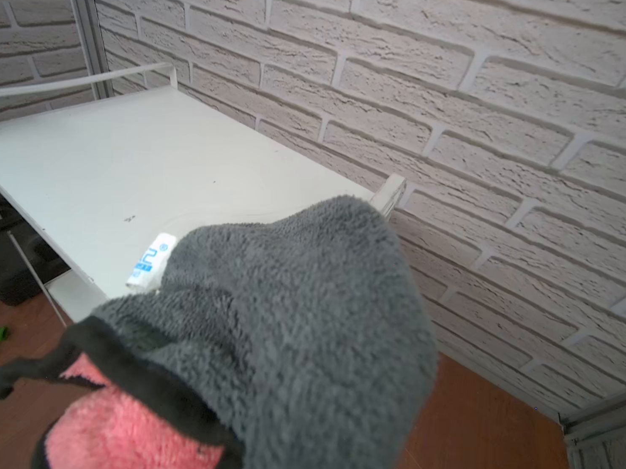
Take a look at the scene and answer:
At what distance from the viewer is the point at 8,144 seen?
0.205 metres

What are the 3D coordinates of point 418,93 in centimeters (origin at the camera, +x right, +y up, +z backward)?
(15.0, 19.0, -41.7)

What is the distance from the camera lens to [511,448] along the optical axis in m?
0.491

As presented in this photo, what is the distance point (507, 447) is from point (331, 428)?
1.981 ft

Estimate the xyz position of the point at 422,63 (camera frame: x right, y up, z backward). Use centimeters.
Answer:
(14.9, 21.9, -39.7)

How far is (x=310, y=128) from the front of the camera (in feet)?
1.659

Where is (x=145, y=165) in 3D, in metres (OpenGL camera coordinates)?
(-0.138, 0.053, -0.221)

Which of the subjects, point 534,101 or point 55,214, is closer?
point 55,214

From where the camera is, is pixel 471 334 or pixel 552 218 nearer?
pixel 552 218

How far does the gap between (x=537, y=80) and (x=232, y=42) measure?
455mm

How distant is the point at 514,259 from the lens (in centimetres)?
47.4

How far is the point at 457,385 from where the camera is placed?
1.767 ft

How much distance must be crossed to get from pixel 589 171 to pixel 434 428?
40.6cm

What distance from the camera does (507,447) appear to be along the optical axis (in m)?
0.493

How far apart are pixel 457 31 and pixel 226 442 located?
0.464 metres

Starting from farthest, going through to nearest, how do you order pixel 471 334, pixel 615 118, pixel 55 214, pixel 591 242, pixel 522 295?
pixel 471 334 > pixel 522 295 > pixel 591 242 > pixel 615 118 > pixel 55 214

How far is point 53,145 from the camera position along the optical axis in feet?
0.706

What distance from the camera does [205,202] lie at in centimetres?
20.5

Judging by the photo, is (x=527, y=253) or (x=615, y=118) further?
(x=527, y=253)

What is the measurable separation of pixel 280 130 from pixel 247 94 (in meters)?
0.088

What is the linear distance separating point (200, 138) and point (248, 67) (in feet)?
0.971

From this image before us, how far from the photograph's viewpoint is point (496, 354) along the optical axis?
22.62 inches

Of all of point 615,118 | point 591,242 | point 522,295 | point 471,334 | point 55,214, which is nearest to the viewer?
point 55,214
